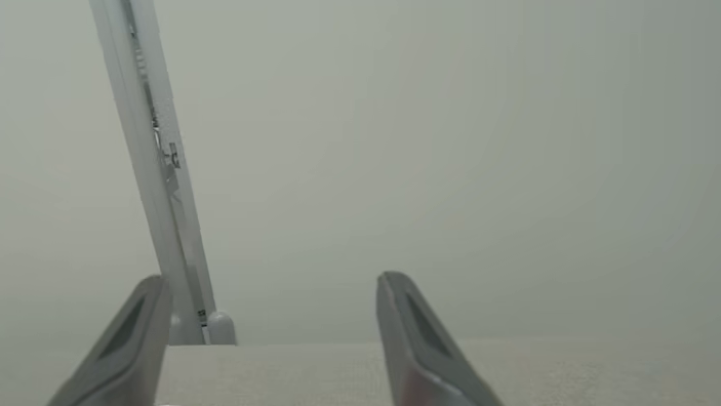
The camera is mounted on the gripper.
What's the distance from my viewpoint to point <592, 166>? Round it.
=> 61 cm
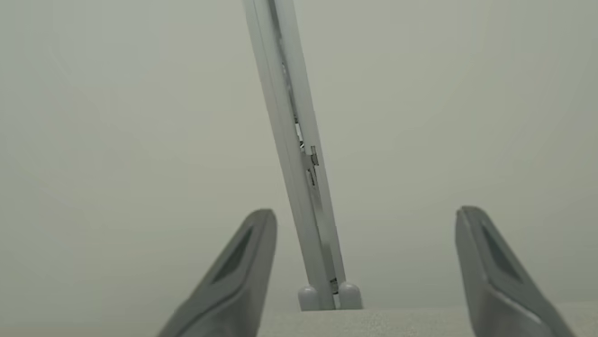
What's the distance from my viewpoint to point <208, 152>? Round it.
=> 76 cm
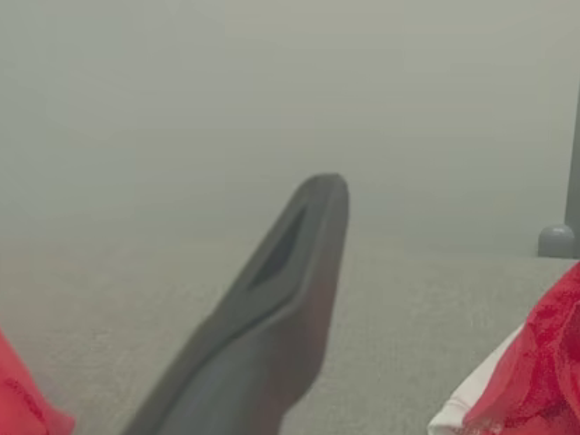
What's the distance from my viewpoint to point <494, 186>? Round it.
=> 67 cm
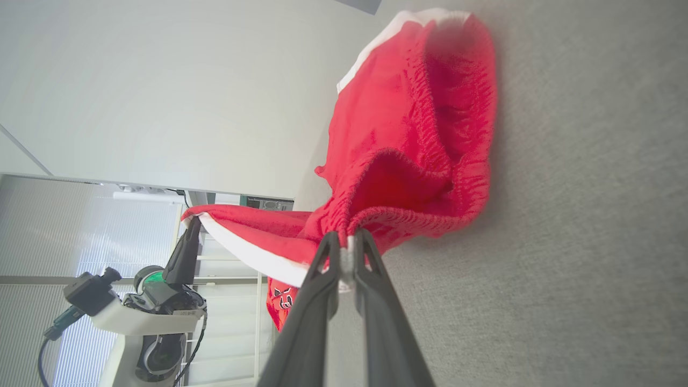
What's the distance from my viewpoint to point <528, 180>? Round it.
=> 12 cm
